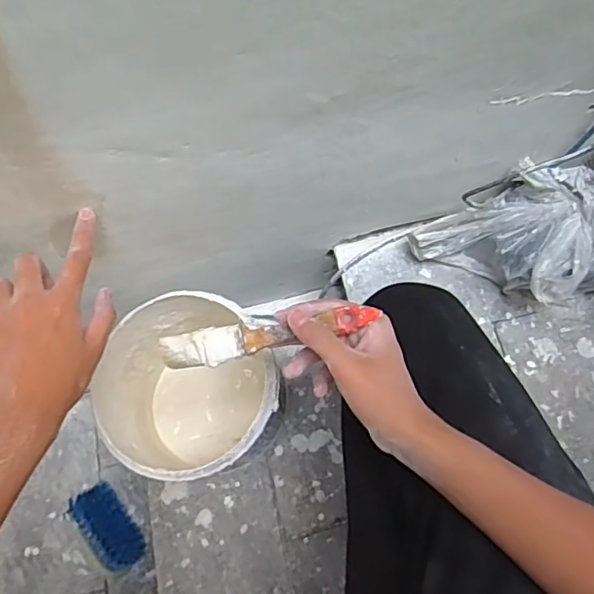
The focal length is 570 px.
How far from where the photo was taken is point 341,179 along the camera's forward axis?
0.531 meters

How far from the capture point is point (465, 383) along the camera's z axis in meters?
0.468

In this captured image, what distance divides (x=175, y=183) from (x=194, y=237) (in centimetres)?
9.9

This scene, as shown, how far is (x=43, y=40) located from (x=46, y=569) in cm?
82.3

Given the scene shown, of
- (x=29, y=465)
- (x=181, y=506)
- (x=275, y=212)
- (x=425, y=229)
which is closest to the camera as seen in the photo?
(x=29, y=465)

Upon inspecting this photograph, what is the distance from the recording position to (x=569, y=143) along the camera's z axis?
1.859 feet

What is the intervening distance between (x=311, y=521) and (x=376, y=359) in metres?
0.392

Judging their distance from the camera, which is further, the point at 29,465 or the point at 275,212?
the point at 275,212

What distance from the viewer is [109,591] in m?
0.893

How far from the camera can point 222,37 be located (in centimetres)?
34.5

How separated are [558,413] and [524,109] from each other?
1.087 ft

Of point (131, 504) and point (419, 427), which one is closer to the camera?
point (419, 427)

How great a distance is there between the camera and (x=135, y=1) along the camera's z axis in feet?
1.018

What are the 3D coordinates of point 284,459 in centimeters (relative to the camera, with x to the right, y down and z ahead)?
(-1.3, 20.6, 75.7)

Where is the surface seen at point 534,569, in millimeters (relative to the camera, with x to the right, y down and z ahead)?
(166, 188, 401)

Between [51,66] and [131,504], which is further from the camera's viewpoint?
[131,504]

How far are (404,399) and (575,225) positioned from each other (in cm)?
30.8

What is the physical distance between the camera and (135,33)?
1.088ft

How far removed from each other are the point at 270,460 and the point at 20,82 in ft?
1.786

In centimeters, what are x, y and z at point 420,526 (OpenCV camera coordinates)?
(9.6, 17.4, 44.6)

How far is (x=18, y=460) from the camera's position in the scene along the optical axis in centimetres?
38.1

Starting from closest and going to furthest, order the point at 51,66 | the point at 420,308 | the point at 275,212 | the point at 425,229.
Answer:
the point at 51,66 < the point at 420,308 < the point at 275,212 < the point at 425,229

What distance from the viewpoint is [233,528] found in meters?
0.739
